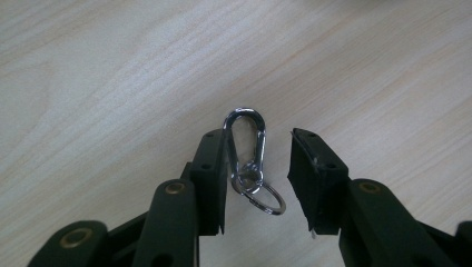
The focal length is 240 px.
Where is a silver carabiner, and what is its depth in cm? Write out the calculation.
Pixel: (248, 183)
Edge pixels: (237, 109), (262, 210)
Size in the image = √((262 − 237)² + (210 − 109)²) = 104 px
Real size ≈ 6.2 cm
Distance = focal length × real size / size in the image = 240 × 6.2 / 104 = 14.3 cm
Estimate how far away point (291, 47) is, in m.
0.132
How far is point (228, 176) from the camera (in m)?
0.131
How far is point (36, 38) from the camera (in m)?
0.113
